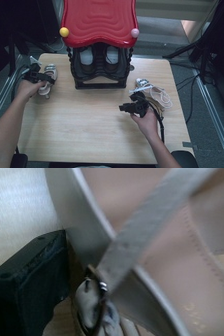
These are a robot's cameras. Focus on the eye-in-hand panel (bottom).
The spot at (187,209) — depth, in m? 0.090 meters.
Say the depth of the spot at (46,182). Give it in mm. Around 111 millimeters.
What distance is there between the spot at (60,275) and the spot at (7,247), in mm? About 37 millimeters, straight-line.
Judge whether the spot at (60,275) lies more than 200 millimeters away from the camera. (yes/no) no
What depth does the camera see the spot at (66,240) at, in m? It's about 0.096 meters away.
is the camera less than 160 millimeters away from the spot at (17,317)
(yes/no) yes
